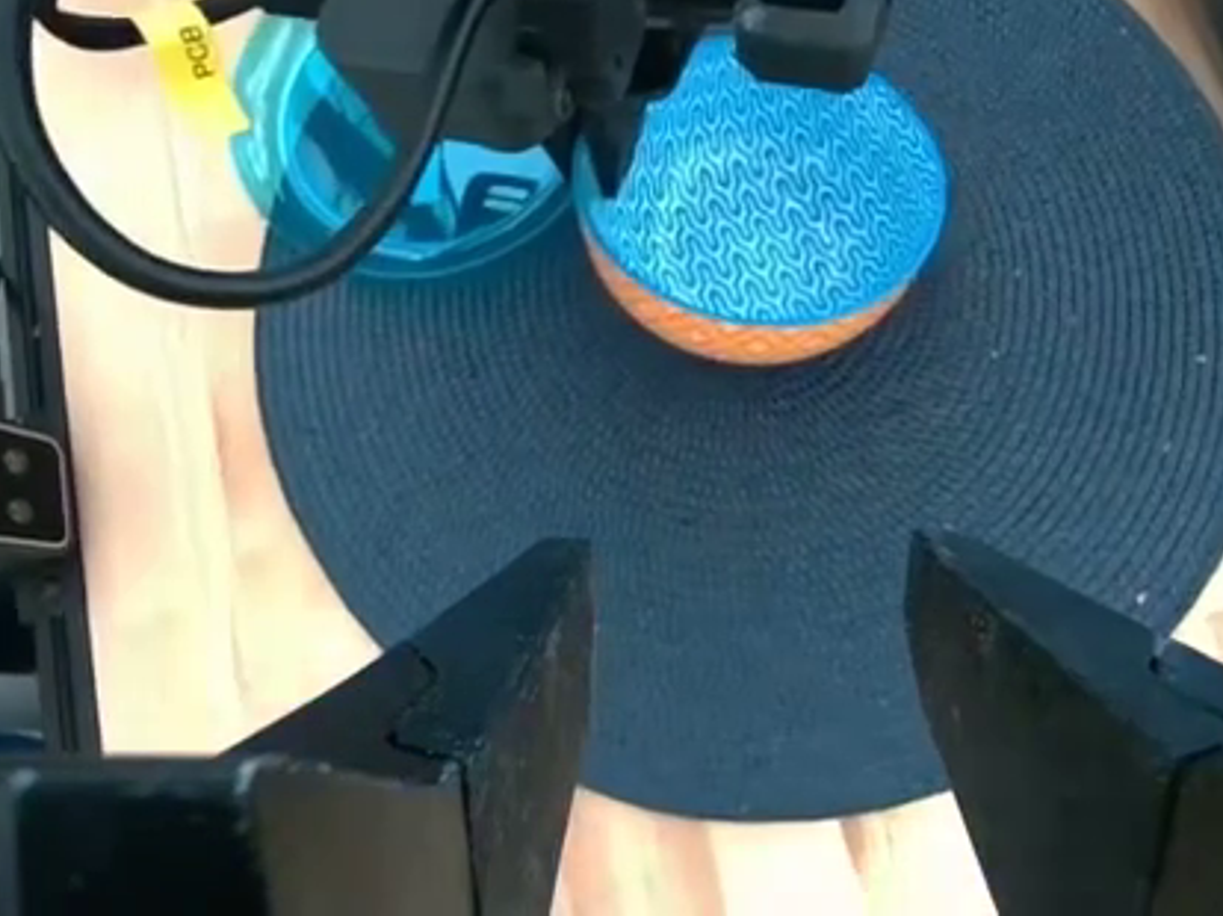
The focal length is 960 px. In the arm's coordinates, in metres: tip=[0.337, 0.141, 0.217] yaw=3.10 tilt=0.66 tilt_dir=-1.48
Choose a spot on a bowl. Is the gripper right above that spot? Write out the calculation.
Bowl: at (766, 214)
Going straight down, the gripper lands at: (769, 638)
Error right in the image ≈ 0.002 m
Error up in the image ≈ 0.130 m
Image right, in the arm's axes = (cos(yaw), sin(yaw)) = (cos(3.10), sin(3.10)) = (-0.999, 0.042)
Image up, in the arm's axes = (-sin(yaw), cos(yaw)) = (-0.042, -0.999)
Move = error right * image right + error up * image up = 0.002 * (-0.999, 0.042) + 0.130 * (-0.042, -0.999) = (-0.007, -0.130) m
New position = tip + move = (0.337, 0.141) + (-0.007, -0.130) = (0.330, 0.011) m
Distance to move = sqrt((-0.007)^2 + (-0.130)^2) = 0.130 m
Lined up (within 0.02 m)? 0.130 >= 0.02, so no
